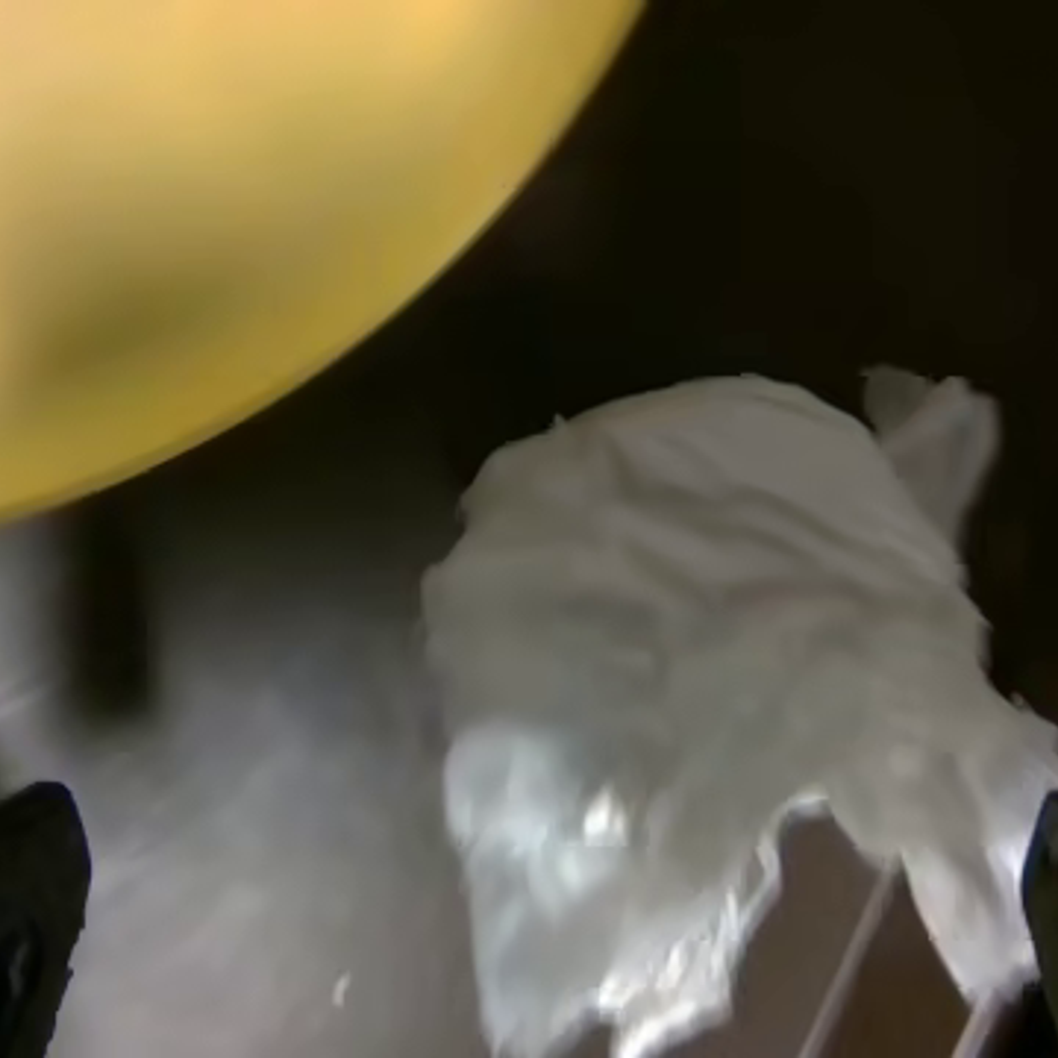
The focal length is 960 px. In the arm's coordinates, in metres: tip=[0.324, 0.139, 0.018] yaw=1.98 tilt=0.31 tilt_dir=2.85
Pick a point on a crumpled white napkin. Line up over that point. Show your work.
Crumpled white napkin: pixel (700, 648)
Going straight down, the gripper lands at: (542, 875)
Gap right in the image ≈ 0.016 m
Gap up in the image ≈ 0.022 m
Image right, in the arm's axes = (cos(yaw), sin(yaw)) = (cos(1.98), sin(1.98)) = (-0.398, 0.917)
Image up, in the arm's axes = (-sin(yaw), cos(yaw)) = (-0.917, -0.398)
Move = gap right × image right + gap up × image up = 0.016 × (-0.398, 0.917) + 0.022 × (-0.917, -0.398) = (-0.027, 0.006) m
Target = tip + move = (0.324, 0.139) + (-0.027, 0.006) = (0.297, 0.145) m
Length of the move = √((-0.027)² + 0.006²) = 0.028 m
Already lined up (within 0.02 m)? 0.028 ≥ 0.02, so no
